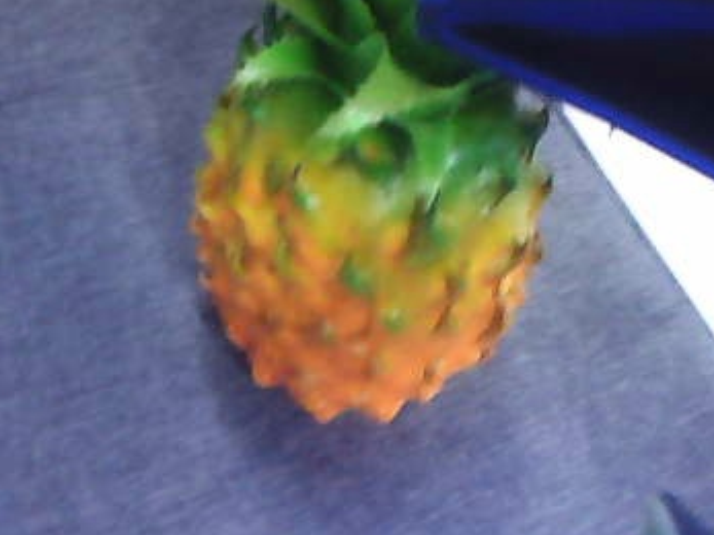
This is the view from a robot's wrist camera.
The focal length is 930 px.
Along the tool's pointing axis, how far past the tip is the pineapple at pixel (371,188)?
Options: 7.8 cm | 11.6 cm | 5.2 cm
11.6 cm
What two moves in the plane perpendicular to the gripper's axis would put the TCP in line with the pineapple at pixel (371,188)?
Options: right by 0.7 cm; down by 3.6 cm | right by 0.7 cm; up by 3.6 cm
right by 0.7 cm; down by 3.6 cm
